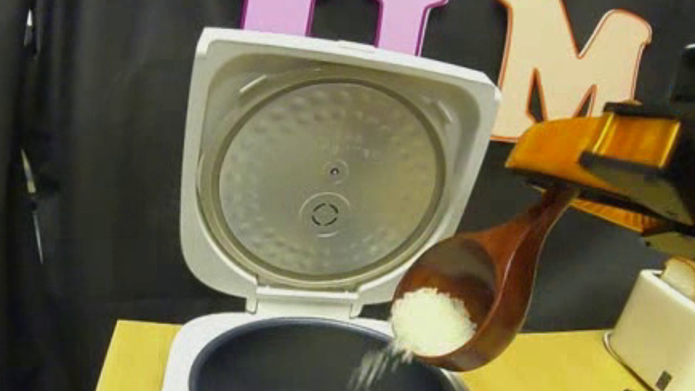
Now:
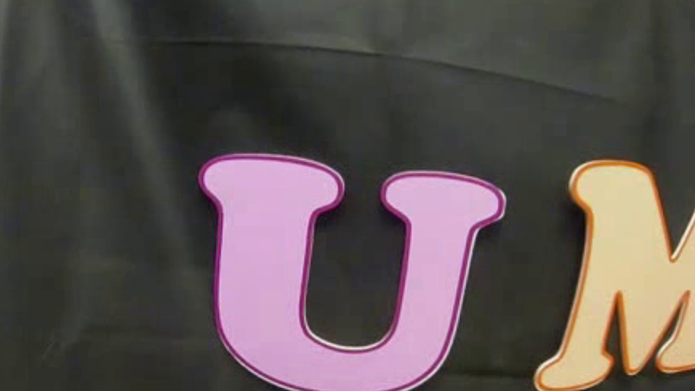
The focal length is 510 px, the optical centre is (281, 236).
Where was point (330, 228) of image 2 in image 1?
[326, 4]
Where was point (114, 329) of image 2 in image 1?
[169, 70]
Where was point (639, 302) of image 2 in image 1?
[552, 80]
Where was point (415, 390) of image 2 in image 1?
hidden
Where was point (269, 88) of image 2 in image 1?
out of view
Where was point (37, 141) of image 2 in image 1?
out of view
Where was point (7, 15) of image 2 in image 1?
out of view
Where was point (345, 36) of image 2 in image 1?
out of view
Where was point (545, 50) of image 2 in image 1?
out of view
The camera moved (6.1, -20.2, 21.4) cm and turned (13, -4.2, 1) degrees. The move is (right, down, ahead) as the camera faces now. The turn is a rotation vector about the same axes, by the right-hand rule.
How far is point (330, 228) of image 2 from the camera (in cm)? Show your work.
Same point in image 1: (326, 4)
Lens distortion: too large to triangulate
Depth ≈ 49.2 cm
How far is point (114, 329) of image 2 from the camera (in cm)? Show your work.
Same point in image 1: (169, 70)
Lens distortion: too large to triangulate
Depth ≈ 47.8 cm
